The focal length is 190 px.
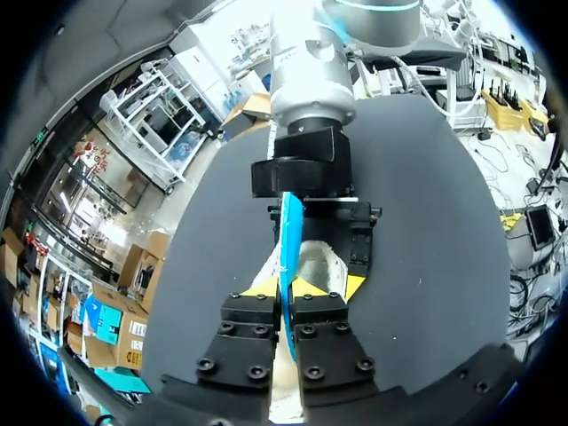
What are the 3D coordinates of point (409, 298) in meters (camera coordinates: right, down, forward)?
(0.137, 0.100, 0.157)

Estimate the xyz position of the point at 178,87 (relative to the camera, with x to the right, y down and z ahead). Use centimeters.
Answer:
(-211.0, -238.6, 268.3)

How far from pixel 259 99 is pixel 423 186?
1.333 m

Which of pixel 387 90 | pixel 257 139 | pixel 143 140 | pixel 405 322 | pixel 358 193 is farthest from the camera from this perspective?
pixel 143 140

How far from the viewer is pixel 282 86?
6.18 inches

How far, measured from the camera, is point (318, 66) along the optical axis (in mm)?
141

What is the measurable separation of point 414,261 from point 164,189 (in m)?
3.504

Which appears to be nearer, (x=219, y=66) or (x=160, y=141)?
(x=160, y=141)

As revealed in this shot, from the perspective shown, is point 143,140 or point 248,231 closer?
point 248,231

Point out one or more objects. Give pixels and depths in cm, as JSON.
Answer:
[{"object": "thin insole", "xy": [291, 227], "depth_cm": 10.6}]

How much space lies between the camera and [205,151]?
2.986 metres

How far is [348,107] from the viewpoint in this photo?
15.7 centimetres

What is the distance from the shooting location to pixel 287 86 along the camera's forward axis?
153mm

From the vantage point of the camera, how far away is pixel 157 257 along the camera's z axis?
1280 mm

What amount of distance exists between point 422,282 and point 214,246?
35.1 centimetres

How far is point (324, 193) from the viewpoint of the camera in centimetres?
14.5

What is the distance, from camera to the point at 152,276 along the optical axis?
3.783ft

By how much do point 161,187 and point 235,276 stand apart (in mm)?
3289
